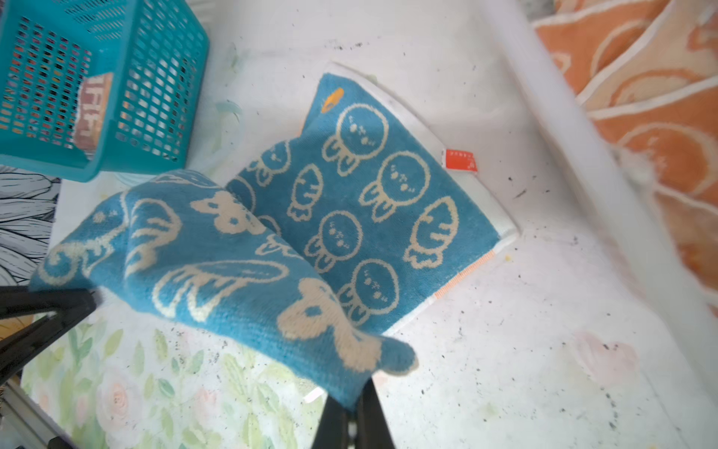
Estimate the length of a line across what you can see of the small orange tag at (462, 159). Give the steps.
True span ~ 2.7 cm
Edge pixels: (443, 158), (474, 161)
Span in the image = sqrt((474 - 443)**2 + (161 - 158)**2) = 31 px
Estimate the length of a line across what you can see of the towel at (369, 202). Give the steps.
True span ~ 21.9 cm
Edge pixels: (302, 130), (448, 288)
Span in the image = sqrt((448 - 302)**2 + (288 - 130)**2) = 215 px
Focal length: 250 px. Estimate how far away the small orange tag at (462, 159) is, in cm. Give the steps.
Distance = focal length * true span / span in the image = 250 * 2.7 / 31 = 21.8 cm
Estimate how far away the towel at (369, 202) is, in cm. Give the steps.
Distance = focal length * true span / span in the image = 250 * 21.9 / 215 = 25.5 cm
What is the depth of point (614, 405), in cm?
17.5
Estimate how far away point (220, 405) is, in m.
0.301
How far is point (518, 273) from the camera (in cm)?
20.2
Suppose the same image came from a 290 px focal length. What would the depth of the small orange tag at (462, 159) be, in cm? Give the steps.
Distance = focal length * true span / span in the image = 290 * 2.7 / 31 = 25.3 cm
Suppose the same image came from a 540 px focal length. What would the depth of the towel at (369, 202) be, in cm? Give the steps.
Distance = focal length * true span / span in the image = 540 * 21.9 / 215 = 55.0 cm
